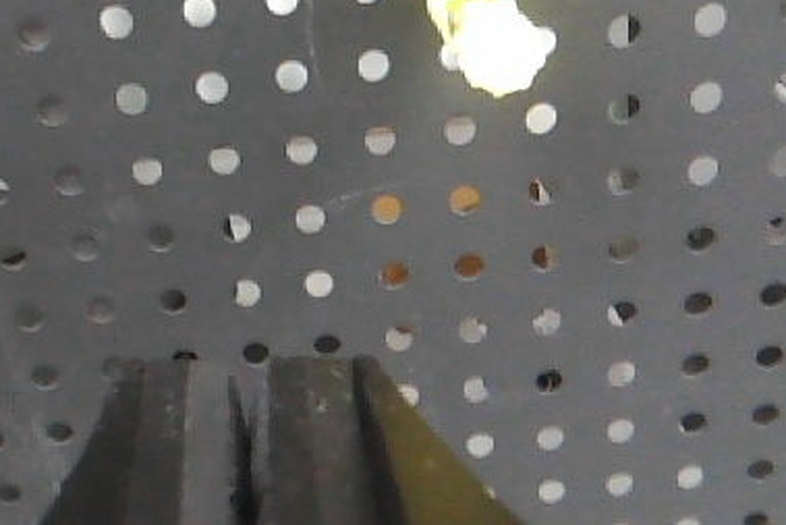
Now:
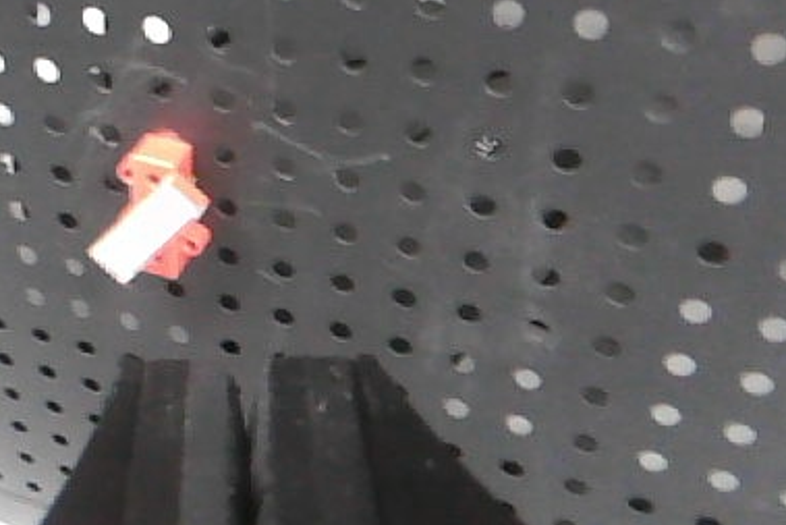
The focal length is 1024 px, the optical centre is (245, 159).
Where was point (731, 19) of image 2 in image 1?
[119, 223]
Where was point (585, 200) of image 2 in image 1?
[76, 405]
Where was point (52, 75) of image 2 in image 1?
out of view
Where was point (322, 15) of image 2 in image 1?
out of view
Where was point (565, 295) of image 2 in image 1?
hidden
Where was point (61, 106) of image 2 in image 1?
out of view
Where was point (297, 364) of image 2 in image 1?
on the gripper
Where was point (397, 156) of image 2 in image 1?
out of view
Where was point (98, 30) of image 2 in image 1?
out of view
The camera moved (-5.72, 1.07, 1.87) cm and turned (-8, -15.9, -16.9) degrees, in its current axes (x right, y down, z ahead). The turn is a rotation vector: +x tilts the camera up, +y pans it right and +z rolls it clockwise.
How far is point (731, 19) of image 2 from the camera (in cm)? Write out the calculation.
Same point in image 1: (119, 223)
Lens distortion: small
Without the rotation = (119, 223) rotated by (8, 15.9, 16.9) degrees = (409, 83)
Disparity in x = 409 - 731 = -322 px
Pixels from centre = 409 - 245 = 164 px
Depth = (focal length · move right - pixels from centre · move ahead) / disparity = (1024 · (-5.72) - 164 · 1.87) / (-322) = (-5857.28 - 306.68) / (-322) = -6163.96 / (-322) = 19.1 cm
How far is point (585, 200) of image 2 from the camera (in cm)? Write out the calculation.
Same point in image 1: (76, 405)
Lens distortion: small
Without the rotation = (76, 405) rotated by (8, 15.9, 16.9) degrees = (318, 240)
Disparity in x = 318 - 585 = -267 px
Pixels from centre = 318 - 245 = 73 px
Depth = (focal length · move right - pixels from centre · move ahead) / disparity = (1024 · (-5.72) - 73 · 1.87) / (-267) = (-5857.28 - 136.51) / (-267) = -5993.79 / (-267) = 22.4 cm
